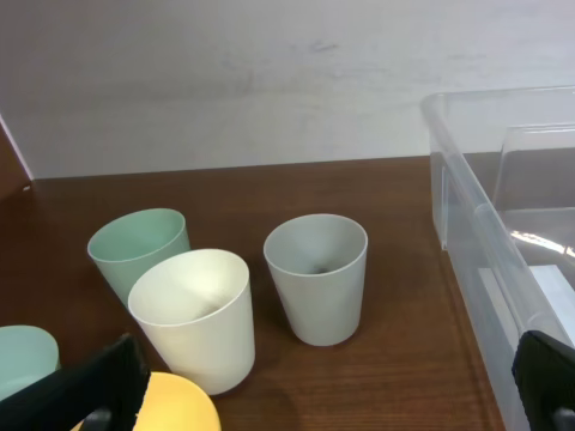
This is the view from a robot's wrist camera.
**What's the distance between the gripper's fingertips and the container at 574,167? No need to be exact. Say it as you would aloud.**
Forty-three centimetres.

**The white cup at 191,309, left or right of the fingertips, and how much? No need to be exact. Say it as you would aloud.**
Left eleven centimetres.

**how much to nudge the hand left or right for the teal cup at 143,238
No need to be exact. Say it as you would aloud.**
Left seventeen centimetres.

